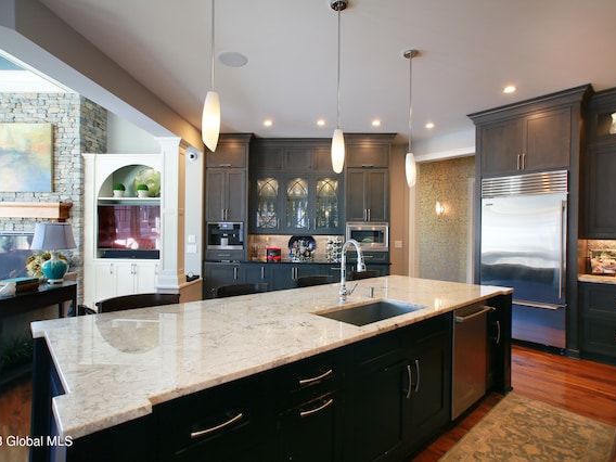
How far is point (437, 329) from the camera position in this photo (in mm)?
1937

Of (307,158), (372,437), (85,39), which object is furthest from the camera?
(307,158)

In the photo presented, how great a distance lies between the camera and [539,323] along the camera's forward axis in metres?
3.51

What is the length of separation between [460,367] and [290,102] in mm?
3194

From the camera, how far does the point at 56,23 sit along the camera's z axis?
7.15 feet

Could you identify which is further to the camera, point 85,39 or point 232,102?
point 232,102

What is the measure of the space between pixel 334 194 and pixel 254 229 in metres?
1.44

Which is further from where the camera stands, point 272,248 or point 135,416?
point 272,248

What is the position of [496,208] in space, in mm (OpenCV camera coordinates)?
(2304, -271, 3816)

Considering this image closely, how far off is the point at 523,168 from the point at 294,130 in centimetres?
307

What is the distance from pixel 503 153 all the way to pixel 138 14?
3.96 meters

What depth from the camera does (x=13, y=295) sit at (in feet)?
8.81

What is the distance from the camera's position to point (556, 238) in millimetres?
3367

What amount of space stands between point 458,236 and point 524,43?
4254 millimetres

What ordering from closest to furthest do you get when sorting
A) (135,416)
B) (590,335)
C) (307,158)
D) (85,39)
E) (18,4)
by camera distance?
(135,416) → (18,4) → (85,39) → (590,335) → (307,158)

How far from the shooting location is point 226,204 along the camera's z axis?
5.04 m

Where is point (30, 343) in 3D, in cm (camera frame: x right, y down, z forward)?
(-275, 111, 312)

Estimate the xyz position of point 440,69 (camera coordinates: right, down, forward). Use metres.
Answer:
(1.24, -1.51, 2.92)

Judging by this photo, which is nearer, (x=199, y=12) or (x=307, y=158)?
(x=199, y=12)

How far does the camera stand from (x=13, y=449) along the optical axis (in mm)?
1939

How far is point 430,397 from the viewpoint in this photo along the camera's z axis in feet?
6.20

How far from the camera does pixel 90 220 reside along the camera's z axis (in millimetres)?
5398

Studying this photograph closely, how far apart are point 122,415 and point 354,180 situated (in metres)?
4.51
